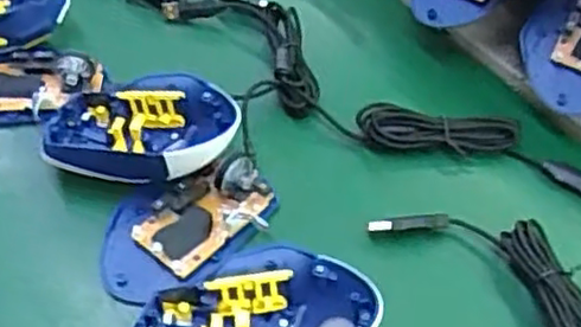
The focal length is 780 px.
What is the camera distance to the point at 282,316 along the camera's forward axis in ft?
1.339

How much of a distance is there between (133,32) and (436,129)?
0.807ft

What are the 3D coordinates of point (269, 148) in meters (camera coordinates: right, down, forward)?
(-0.013, -0.010, 0.503)

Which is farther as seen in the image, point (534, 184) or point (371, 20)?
point (371, 20)

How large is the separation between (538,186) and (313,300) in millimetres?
162

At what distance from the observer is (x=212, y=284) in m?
0.398

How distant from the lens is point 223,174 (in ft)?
1.473

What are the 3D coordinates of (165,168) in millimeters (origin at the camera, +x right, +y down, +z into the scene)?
(-72, 3, 449)

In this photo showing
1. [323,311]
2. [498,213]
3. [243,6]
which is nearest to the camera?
[323,311]

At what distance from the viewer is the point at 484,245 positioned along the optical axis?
17.77 inches

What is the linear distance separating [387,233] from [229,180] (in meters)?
0.097

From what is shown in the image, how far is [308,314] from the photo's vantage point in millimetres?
408

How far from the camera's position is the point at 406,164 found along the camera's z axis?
49.0 cm

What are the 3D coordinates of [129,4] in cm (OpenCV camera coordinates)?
(-12.4, -12.3, 60.2)

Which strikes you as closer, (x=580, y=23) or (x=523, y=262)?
(x=523, y=262)

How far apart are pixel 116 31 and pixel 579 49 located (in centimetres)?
33.2

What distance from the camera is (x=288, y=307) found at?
41.2cm

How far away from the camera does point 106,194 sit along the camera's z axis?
0.478 meters

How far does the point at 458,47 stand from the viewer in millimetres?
571

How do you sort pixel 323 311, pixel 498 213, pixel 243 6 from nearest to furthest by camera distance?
pixel 323 311
pixel 498 213
pixel 243 6

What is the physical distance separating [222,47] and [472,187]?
0.210m

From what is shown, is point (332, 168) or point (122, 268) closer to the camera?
point (122, 268)

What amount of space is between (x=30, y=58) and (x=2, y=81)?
0.024 meters
